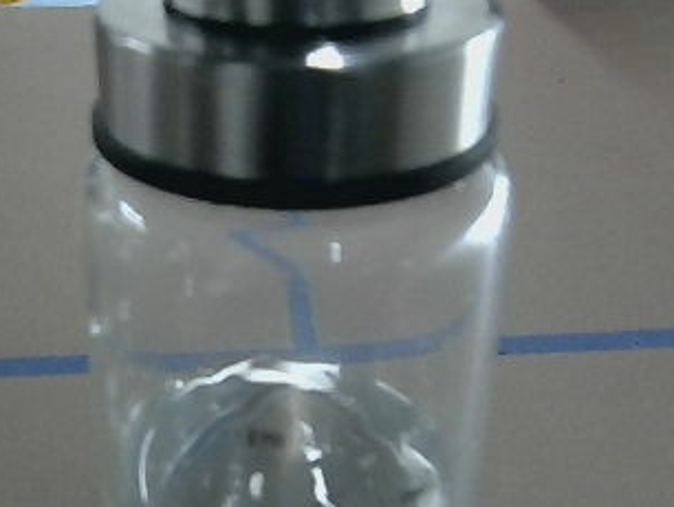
Q: i need the depth for the point at (432,356)
(Unit: cm) Round it.
A: 18 centimetres
Q: I'd like the distance from the camera to the point at (357,201). (Unit: cm) Round it.
A: 15 centimetres
Q: How much distance separates the camera from the point at (639,382)? (Unit: cm) Round it.
A: 34 centimetres
Q: Tell me the distance from the viewpoint to the point at (509,230). (Unit: cm) Round it.
A: 43 centimetres
